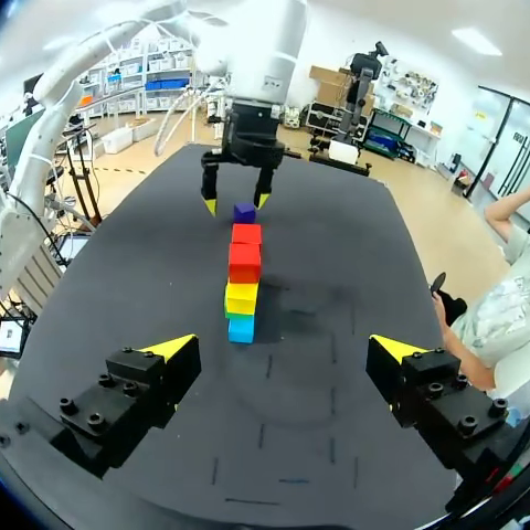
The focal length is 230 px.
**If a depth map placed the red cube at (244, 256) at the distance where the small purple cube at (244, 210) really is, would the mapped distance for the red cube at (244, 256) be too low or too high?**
Too high.

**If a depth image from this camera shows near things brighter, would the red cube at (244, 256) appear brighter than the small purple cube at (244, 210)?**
Yes.

